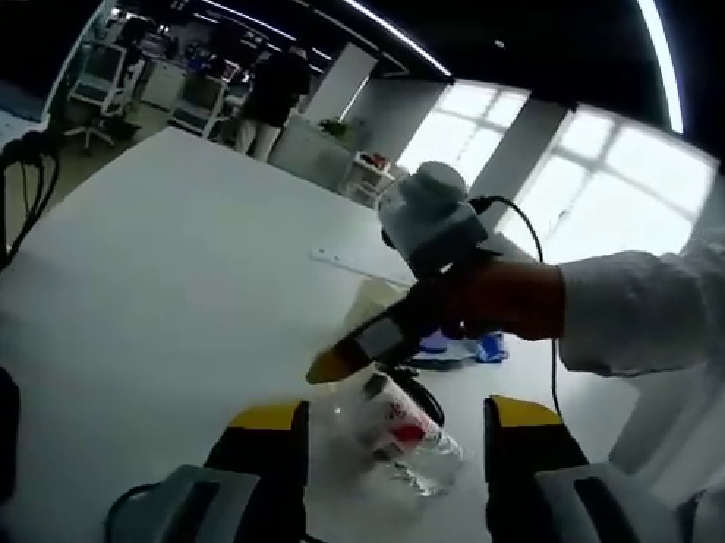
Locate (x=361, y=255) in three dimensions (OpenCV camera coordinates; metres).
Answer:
(-0.004, -0.037, 0.716)

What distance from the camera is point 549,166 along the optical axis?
2.583m

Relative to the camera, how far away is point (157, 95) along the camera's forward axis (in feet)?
10.095

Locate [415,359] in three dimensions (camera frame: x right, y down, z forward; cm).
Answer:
(7.4, 12.6, 42.6)

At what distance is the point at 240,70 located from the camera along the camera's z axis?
8.450ft

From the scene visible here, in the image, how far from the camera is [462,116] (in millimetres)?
3819

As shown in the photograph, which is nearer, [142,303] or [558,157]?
[142,303]

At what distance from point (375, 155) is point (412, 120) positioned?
57.65 inches

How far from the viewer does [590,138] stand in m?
2.216

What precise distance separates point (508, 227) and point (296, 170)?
2228 mm

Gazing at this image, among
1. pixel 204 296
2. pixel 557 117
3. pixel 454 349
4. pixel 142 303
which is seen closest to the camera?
pixel 142 303

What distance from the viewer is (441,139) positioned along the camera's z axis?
4044mm

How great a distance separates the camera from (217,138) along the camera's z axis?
254.6 centimetres

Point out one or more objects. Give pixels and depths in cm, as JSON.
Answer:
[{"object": "table", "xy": [182, 284], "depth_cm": 31.7}]

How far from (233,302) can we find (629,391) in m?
1.701

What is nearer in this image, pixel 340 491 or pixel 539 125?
pixel 340 491

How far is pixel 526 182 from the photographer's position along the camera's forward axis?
2729mm

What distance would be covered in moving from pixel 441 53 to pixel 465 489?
514.5cm
